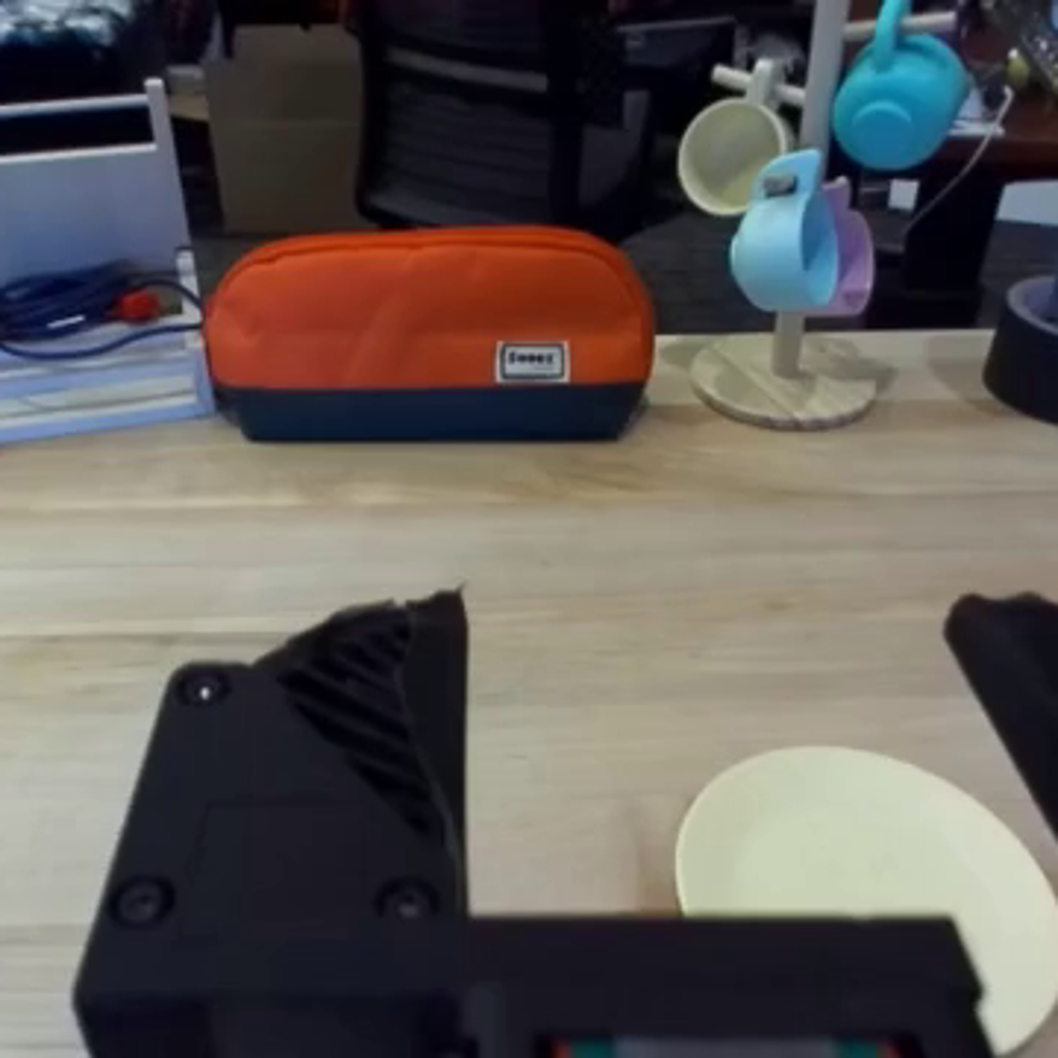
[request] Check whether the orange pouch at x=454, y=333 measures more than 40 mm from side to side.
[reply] yes
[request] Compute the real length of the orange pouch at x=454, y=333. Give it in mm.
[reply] 231 mm
